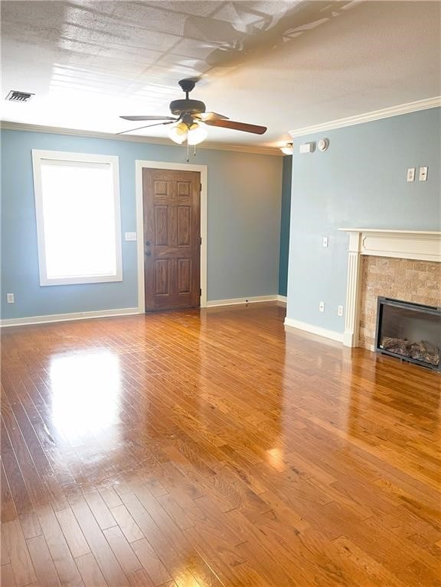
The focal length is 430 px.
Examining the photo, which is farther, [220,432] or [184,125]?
[184,125]

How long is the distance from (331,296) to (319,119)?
2011mm

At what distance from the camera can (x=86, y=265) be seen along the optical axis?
6.09 meters

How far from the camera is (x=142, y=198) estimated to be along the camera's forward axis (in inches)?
246

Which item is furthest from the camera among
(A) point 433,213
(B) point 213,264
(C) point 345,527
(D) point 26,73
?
(B) point 213,264

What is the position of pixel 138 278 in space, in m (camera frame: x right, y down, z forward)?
(-1.21, -0.22, 6.39)

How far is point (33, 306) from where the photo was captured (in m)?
5.71

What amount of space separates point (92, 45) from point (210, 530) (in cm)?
286

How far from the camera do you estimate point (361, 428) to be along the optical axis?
2.95 m

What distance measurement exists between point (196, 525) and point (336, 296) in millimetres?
3585

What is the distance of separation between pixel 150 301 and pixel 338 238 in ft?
9.74

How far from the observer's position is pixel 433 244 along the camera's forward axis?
3.90 metres

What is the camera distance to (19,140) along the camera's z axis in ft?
17.5

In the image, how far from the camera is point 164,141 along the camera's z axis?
628cm

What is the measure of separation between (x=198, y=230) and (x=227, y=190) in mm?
818

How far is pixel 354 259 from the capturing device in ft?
15.5

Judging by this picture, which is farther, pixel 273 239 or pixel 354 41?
pixel 273 239

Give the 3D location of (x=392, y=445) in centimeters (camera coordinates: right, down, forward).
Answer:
(109, 96, 273)

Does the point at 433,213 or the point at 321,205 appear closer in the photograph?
the point at 433,213

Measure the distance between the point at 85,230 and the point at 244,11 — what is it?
4335 millimetres

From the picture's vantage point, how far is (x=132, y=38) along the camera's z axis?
8.52ft

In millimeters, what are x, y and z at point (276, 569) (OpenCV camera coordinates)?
(229, 1125, 1758)

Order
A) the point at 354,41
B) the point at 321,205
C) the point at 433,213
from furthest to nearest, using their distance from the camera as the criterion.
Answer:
the point at 321,205
the point at 433,213
the point at 354,41
